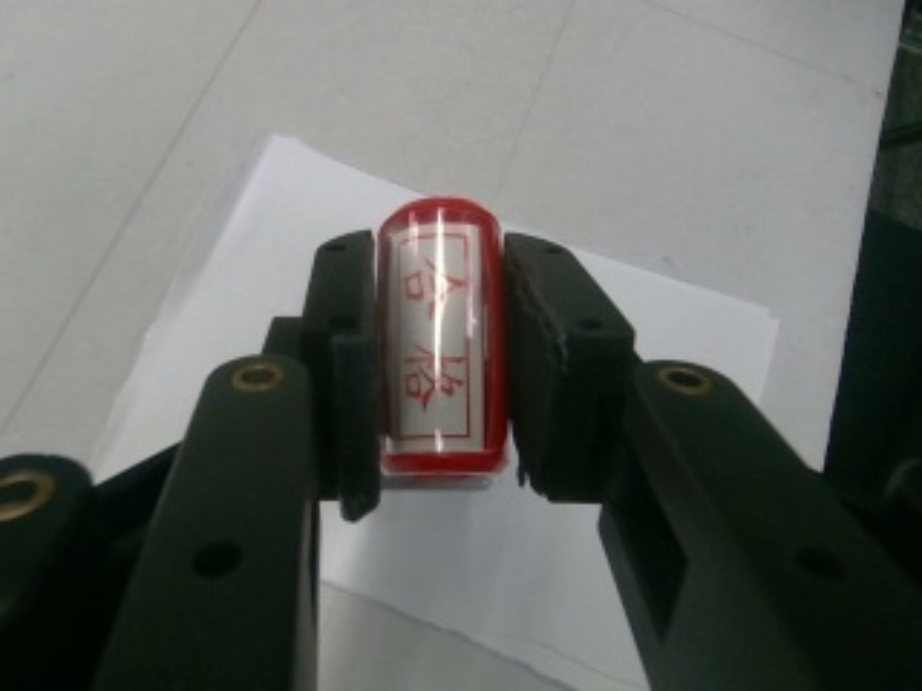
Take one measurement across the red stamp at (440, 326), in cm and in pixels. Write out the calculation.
Actual span: about 4.7 cm
Opposite edges: (438, 199), (444, 475)
Span in pixels = sqrt((444 - 438)^2 + (475 - 199)^2) = 276 px
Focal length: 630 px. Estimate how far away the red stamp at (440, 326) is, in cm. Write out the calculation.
Distance from the camera = focal length * actual span / span in pixels = 630 * 4.7 / 276 = 10.7 cm
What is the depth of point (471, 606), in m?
0.15
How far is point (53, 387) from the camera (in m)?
0.16
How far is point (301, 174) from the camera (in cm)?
17.9
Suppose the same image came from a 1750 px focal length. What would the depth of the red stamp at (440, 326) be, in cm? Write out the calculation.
Distance from the camera = focal length * actual span / span in pixels = 1750 * 4.7 / 276 = 29.8 cm
